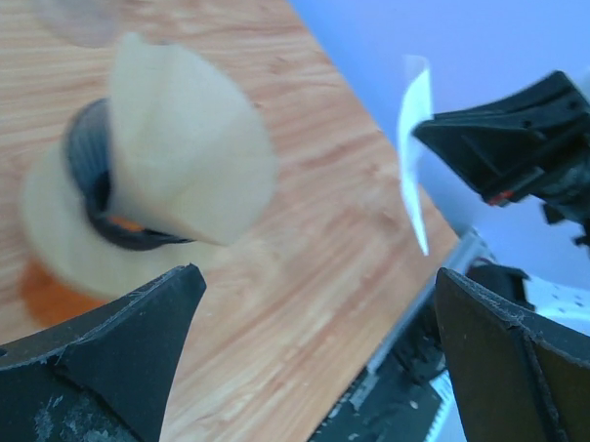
From the camera, how far is pixel (257, 315)?
45.5 cm
So how much further back is pixel (18, 327) than pixel (493, 390), then?
23.1 cm
Please compute the straight-line distance between the brown filter @ (189, 153) and pixel (18, 327).
23.2 cm
Which is further off, pixel (201, 360) or the brown filter @ (189, 153)?
Pixel (201, 360)
quick check: pixel (306, 431) or pixel (501, 416) closer to cam?
Pixel (501, 416)
